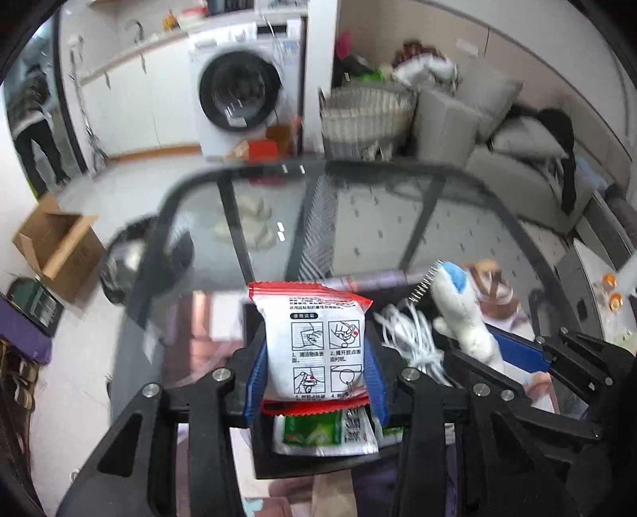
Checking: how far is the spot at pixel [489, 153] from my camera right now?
0.896 m
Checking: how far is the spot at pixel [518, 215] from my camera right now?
1.097 m
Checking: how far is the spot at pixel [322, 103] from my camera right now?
0.888 m
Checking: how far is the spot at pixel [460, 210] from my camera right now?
0.400 m
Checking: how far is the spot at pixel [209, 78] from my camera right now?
0.885 m
